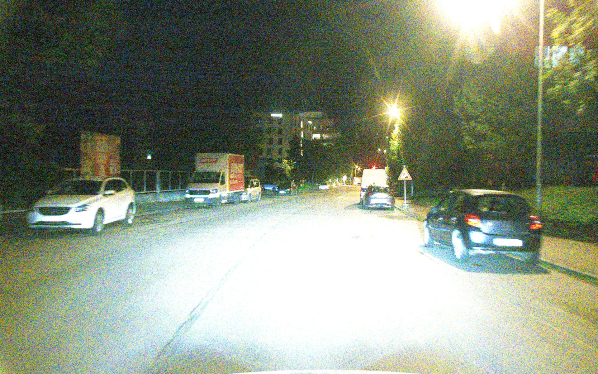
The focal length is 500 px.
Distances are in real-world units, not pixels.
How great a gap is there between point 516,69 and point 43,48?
2111 cm

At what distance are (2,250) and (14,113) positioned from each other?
6994 millimetres

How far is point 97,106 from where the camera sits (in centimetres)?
3576

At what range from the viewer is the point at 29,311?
6.07 m

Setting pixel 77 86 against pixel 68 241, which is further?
pixel 77 86

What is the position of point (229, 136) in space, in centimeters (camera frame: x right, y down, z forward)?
(-562, -339, 3778)

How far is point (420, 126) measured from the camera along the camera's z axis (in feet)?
125

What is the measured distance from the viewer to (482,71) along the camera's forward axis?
2700 cm

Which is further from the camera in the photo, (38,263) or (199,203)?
(199,203)

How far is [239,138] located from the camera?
38.1 metres

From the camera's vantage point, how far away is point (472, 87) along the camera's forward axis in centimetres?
2503

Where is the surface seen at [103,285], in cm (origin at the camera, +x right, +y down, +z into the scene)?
(-305, 147, 767)

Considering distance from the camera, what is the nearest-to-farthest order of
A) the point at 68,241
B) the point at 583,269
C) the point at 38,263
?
the point at 583,269, the point at 38,263, the point at 68,241

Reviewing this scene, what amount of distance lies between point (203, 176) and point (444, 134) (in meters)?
18.2

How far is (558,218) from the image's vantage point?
17.1 m

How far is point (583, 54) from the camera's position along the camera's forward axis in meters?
15.4

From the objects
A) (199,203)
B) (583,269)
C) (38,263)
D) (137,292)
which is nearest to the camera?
(137,292)

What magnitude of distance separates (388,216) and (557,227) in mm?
9680

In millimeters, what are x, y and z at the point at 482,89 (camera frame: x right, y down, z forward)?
(8580, -4319, 24162)

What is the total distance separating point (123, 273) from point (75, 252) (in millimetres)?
3308

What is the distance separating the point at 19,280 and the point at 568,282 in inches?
354

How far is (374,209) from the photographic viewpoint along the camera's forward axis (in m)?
30.2

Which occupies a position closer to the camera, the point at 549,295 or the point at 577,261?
the point at 549,295
